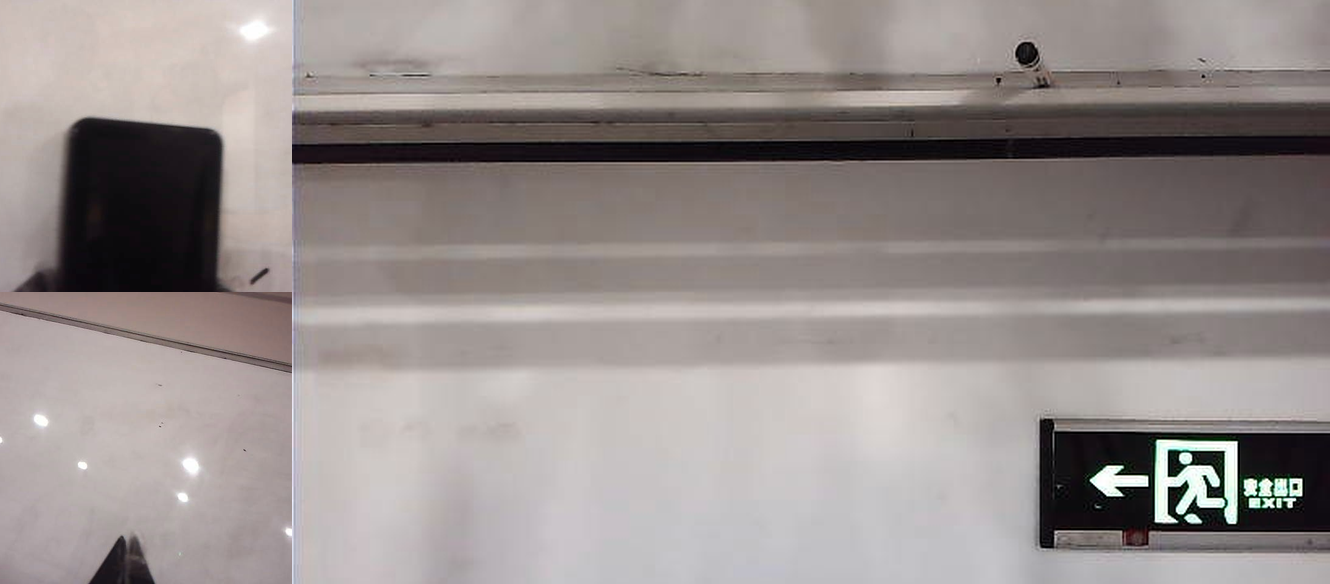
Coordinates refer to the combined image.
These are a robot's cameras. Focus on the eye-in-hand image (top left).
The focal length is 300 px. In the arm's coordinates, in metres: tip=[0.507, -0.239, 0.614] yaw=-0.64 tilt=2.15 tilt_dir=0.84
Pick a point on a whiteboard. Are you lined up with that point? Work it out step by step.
Whiteboard: pixel (4, 101)
Where the gripper would land if it went straight down: (127, 284)
Error right in the picture ≈ -0.033 m
Error up in the picture ≈ -0.002 m
Picture right, in the arm's axes = (cos(yaw), sin(yaw)) = (cos(-0.64), sin(-0.64)) = (0.802, -0.597)
Picture up, in the arm's axes = (-sin(yaw), cos(yaw)) = (0.597, 0.802)
Move = error right × picture right + error up × picture up = -0.033 × (0.802, -0.597) + (-0.002) × (0.597, 0.802) = (-0.028, 0.018) m
Goal = tip + move = (0.507, -0.239) + (-0.028, 0.018) = (0.479, -0.221) m
Length of the move = √((-0.028)² + 0.018²) = 0.033 m
Lined up (within 0.02 m)? 0.033 ≥ 0.02, so no
